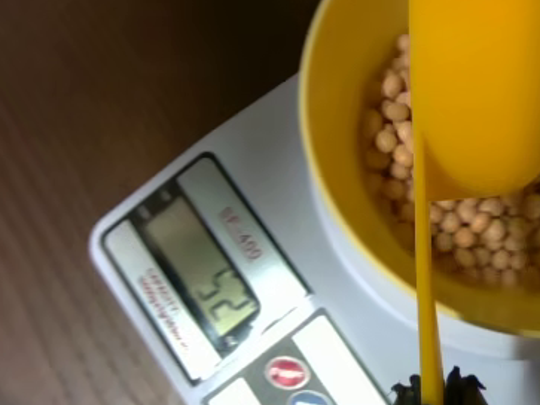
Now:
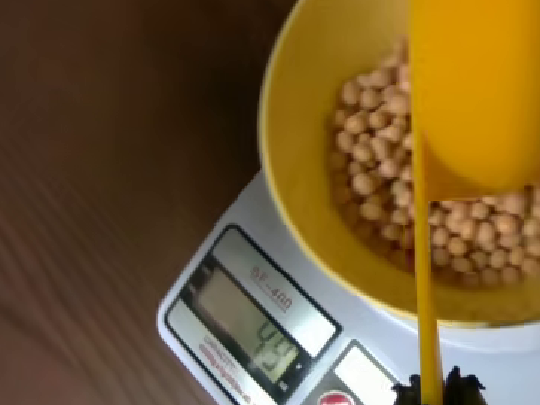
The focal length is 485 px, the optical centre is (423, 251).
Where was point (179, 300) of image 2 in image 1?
[125, 221]
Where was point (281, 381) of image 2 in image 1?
[230, 336]
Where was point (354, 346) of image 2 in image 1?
[322, 314]
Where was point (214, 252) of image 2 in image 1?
[180, 179]
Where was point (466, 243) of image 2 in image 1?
[475, 236]
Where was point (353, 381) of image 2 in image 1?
[312, 351]
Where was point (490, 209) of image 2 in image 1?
[504, 208]
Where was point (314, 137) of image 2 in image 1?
[355, 83]
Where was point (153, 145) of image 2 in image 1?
[124, 38]
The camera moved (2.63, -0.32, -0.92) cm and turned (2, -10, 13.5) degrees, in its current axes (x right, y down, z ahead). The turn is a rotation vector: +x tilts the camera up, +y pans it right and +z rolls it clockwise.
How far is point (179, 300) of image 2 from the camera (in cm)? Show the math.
Match in image 1: (125, 221)
Lens distortion: small
With the camera's turn undone = (125, 221) rotated by (-2, 10, -13.5) degrees = (233, 295)
Parallax in x = 233 - 179 = 54 px
Pixels from centre = 233 - 423 = -190 px
Depth = (focal length * move right - pixels from centre * move ahead) / parallax = (485 * 2.63 - (-190) * (-0.92)) / 54 = (1275.55 - 174.8) / 54 = 1100.75 / 54 = 20.4 cm
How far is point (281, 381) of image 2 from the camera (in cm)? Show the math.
Match in image 1: (230, 336)
Lens distortion: small
With the camera's turn undone = (230, 336) rotated by (-2, 10, -13.5) degrees = (346, 380)
Parallax in x = 346 - 281 = 65 px
Pixels from centre = 346 - 423 = -77 px
Depth = (focal length * move right - pixels from centre * move ahead) / parallax = (485 * 2.63 - (-77) * (-0.92)) / 65 = (1275.55 - 70.84) / 65 = 1204.71 / 65 = 18.5 cm
